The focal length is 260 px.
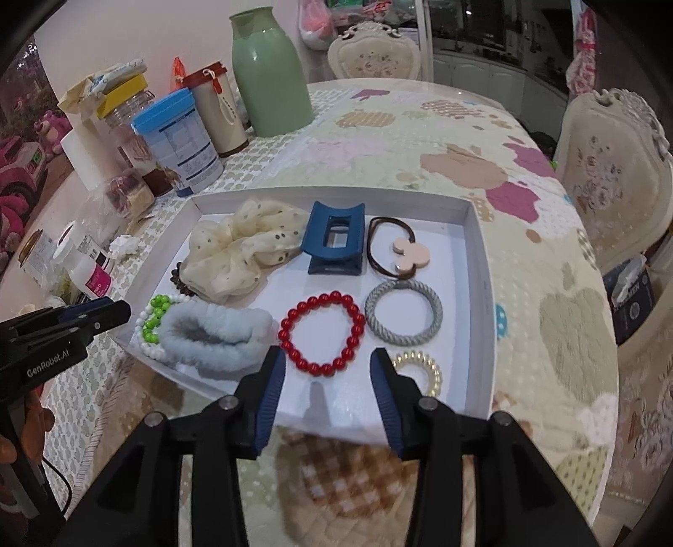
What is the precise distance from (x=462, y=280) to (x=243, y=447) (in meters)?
0.202

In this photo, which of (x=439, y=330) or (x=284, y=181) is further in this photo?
(x=284, y=181)

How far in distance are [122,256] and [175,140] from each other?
193 millimetres

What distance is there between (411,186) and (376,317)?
0.582ft

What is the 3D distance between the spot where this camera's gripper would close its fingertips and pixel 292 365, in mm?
65

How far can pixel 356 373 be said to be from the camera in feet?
0.571

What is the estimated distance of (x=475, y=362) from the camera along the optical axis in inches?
5.93

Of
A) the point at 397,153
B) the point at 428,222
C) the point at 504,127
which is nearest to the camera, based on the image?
the point at 428,222

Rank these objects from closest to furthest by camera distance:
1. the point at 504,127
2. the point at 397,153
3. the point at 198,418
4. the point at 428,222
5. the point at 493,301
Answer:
the point at 198,418
the point at 493,301
the point at 428,222
the point at 397,153
the point at 504,127

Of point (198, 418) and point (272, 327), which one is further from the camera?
point (272, 327)

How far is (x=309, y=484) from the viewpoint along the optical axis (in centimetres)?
13.7

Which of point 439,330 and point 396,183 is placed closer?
point 439,330

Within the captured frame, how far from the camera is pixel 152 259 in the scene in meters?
0.256

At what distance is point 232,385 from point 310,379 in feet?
0.209

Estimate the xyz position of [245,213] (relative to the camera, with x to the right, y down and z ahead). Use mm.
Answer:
(-80, -75, 241)

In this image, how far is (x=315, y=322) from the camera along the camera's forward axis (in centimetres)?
20.2

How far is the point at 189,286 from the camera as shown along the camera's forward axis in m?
0.219

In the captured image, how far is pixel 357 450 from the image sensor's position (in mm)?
146

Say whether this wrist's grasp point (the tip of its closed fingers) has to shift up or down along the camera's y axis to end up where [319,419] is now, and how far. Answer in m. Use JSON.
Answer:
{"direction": "down", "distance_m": 0.054}

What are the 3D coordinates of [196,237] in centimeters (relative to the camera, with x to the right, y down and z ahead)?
(-12.3, -4.8, 22.2)

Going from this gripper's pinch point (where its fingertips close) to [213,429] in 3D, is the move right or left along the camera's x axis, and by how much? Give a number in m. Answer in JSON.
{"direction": "left", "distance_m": 0.034}

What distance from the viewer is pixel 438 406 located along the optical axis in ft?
0.242

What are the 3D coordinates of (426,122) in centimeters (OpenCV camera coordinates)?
(19.0, -30.8, 38.0)

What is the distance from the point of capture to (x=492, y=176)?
0.269 metres

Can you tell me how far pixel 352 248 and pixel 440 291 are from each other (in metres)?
0.081

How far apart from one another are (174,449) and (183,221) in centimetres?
30.2

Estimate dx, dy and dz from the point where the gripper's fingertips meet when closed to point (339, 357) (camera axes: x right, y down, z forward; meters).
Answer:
(0.010, 0.014, 0.053)
